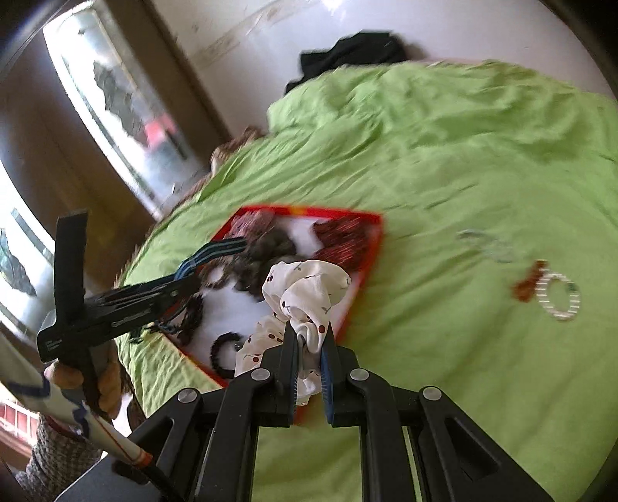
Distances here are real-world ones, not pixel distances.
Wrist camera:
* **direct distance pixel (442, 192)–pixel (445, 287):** 17 centimeters
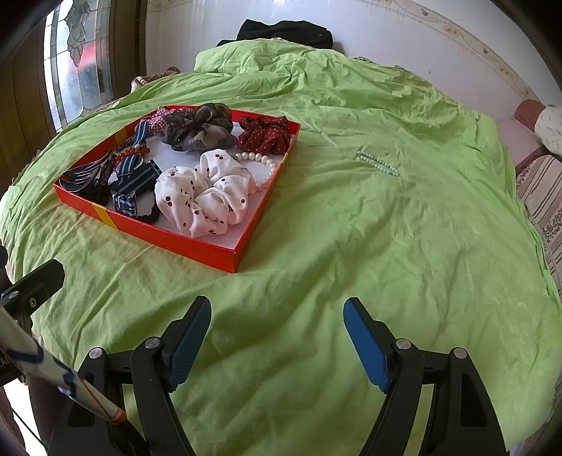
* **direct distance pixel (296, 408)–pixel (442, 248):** 24 centimeters
